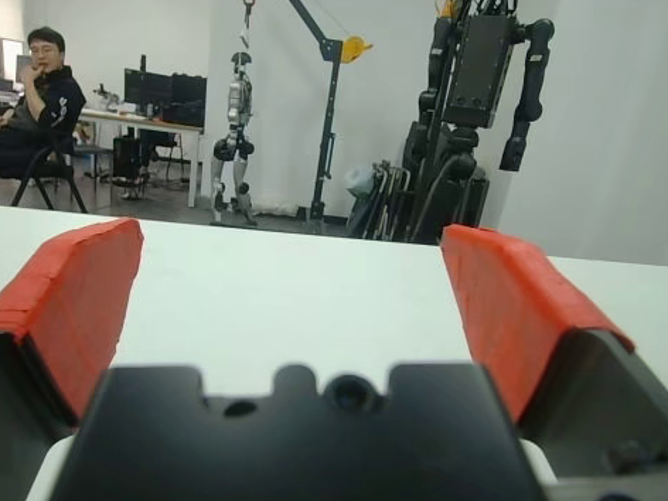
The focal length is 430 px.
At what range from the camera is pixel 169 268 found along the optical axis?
0.45m

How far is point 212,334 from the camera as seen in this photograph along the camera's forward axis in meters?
0.33

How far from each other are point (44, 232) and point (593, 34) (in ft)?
9.00

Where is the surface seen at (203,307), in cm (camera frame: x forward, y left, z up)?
(37.5, 11.9, -5.2)

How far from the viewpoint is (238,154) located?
284.7 cm

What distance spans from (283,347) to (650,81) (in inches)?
112.36

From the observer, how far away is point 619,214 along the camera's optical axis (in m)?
2.61

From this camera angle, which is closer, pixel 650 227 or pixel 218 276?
pixel 218 276

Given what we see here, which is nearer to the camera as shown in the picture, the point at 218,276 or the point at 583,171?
the point at 218,276

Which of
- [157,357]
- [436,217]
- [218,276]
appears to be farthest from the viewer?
[436,217]

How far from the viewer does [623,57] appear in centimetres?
238.9

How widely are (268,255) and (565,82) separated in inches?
96.33

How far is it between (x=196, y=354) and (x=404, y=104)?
3.03m

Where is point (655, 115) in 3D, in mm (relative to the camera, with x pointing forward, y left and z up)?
(2465, -1719, 720)

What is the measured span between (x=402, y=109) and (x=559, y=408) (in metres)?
3.19

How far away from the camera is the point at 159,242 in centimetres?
53.2

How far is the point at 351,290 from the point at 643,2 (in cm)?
272.1

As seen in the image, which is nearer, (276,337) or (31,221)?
(276,337)

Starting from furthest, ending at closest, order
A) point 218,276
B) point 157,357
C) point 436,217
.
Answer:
point 436,217
point 218,276
point 157,357

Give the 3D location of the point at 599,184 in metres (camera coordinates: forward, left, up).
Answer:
(2.566, -1.488, 0.366)

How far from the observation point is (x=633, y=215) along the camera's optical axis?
8.560 ft

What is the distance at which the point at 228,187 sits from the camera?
9.872ft

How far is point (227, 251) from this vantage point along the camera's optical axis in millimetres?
555
